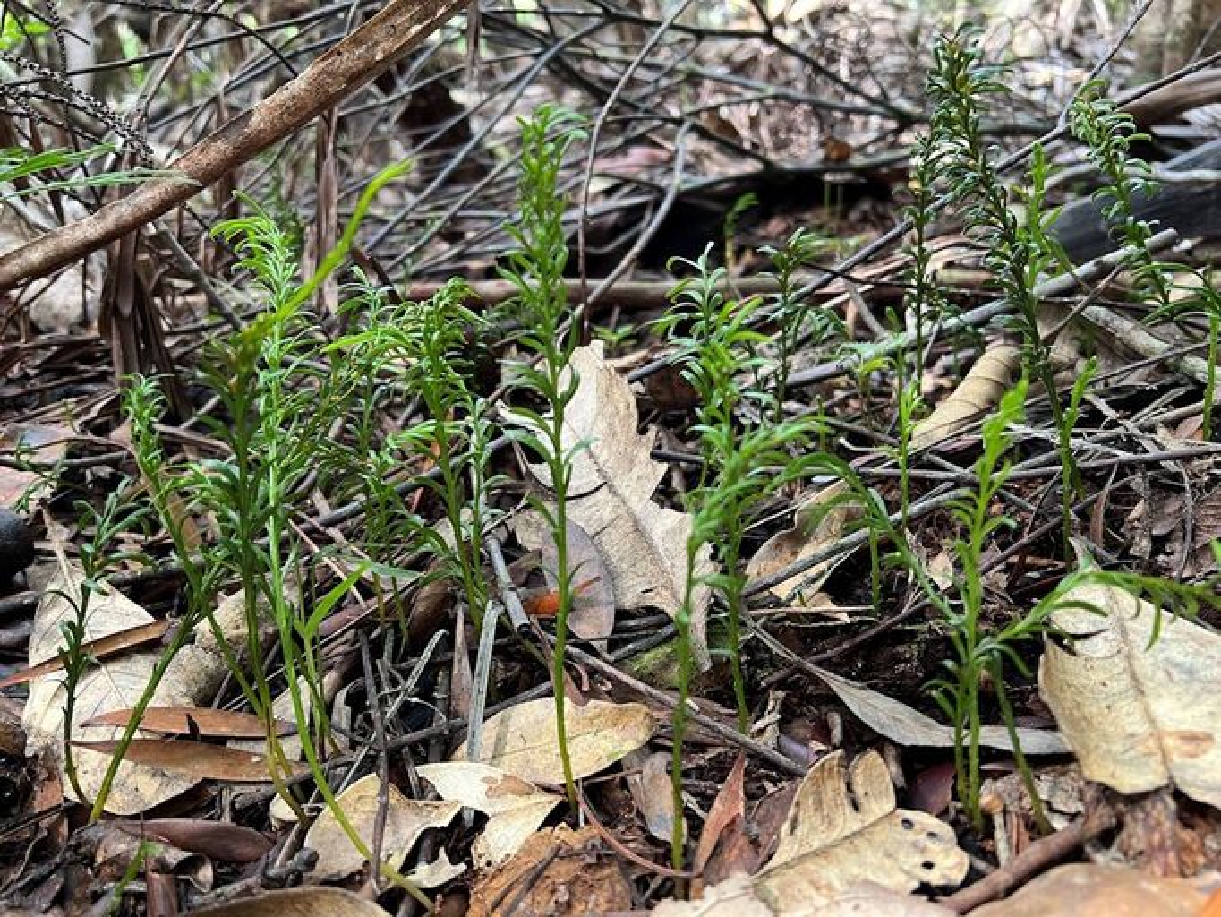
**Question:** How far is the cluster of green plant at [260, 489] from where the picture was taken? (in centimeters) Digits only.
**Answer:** 53.5

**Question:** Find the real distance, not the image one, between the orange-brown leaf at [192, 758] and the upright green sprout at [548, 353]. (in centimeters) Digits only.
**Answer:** 18.3

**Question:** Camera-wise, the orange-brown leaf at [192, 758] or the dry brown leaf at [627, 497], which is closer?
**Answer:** orange-brown leaf

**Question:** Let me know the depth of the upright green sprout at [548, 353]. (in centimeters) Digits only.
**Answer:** 43.8

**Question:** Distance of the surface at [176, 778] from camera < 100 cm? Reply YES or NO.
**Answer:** YES

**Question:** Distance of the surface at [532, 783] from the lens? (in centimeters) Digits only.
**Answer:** 48.4

